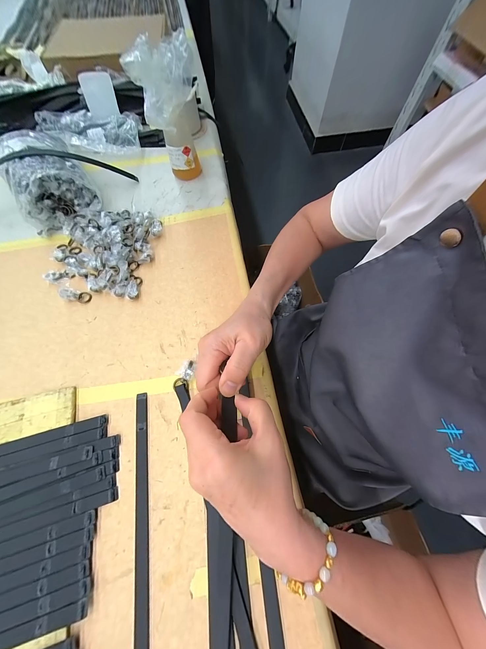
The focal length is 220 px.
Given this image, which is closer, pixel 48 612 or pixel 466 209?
pixel 466 209

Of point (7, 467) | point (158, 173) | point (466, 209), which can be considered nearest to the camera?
point (466, 209)

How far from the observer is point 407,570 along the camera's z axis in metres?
0.210

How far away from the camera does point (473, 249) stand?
0.162 meters

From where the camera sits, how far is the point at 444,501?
0.200 meters

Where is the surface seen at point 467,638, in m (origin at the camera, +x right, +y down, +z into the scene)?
(0.185, 0.258, 0.183)

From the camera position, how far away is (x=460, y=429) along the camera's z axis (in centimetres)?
18.0

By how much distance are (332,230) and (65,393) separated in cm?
47.6

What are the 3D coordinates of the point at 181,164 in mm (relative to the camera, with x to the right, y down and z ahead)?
(-136, -350, 488)

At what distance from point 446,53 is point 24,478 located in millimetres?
2207

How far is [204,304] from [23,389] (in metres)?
0.308

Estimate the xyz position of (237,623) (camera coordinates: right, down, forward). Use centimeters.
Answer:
(-0.6, 31.7, 23.6)

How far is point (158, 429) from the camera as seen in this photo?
320 millimetres

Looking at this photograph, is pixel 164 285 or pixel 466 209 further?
pixel 164 285

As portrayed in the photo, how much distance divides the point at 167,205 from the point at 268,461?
1.716 feet

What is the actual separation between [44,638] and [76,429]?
0.204m

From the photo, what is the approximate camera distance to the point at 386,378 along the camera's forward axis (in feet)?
0.772

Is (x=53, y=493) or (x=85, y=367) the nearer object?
(x=53, y=493)

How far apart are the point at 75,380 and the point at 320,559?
381 mm

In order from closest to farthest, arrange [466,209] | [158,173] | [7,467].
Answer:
1. [466,209]
2. [7,467]
3. [158,173]

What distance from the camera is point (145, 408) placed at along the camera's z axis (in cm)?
33.1

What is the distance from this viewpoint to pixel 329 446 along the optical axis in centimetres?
37.5

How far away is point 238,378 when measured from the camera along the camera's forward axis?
0.217m
